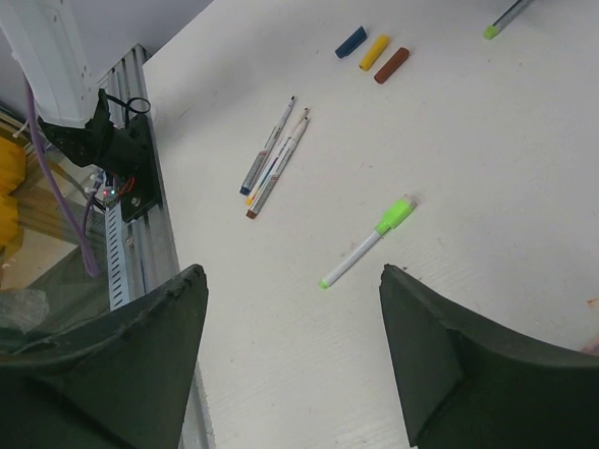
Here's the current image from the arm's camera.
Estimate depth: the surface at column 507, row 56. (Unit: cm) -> 35.9 centimeters, roughly.
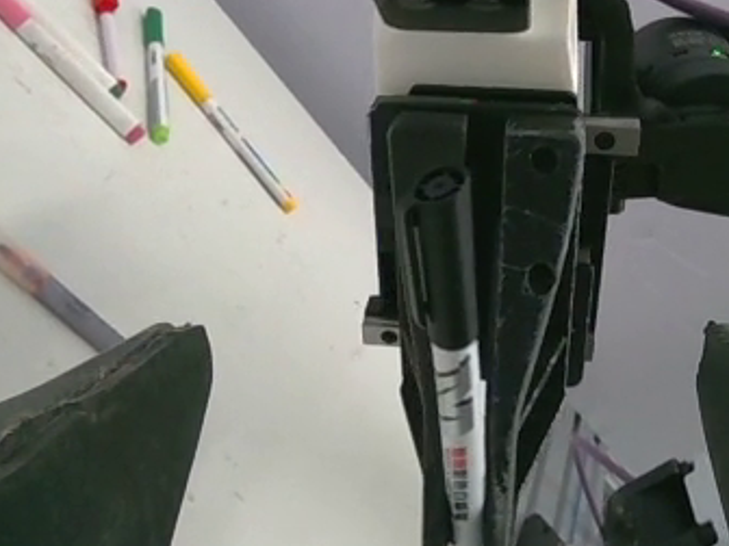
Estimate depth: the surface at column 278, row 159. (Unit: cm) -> 66.4 centimeters, roughly.
